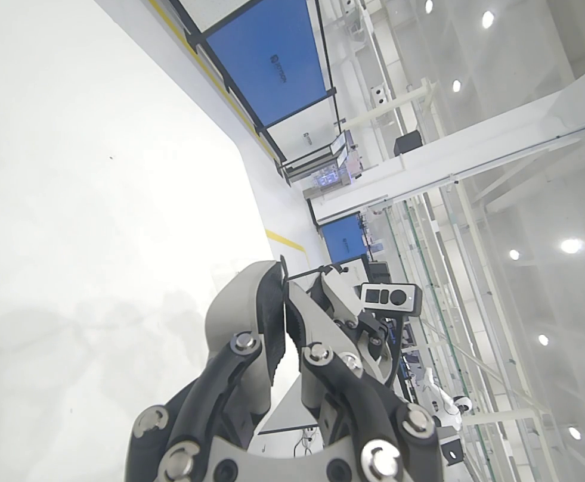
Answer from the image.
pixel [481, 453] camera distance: 13.8 ft
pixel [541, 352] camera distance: 12.3 ft
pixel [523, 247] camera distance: 12.7 ft
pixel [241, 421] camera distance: 0.3 ft
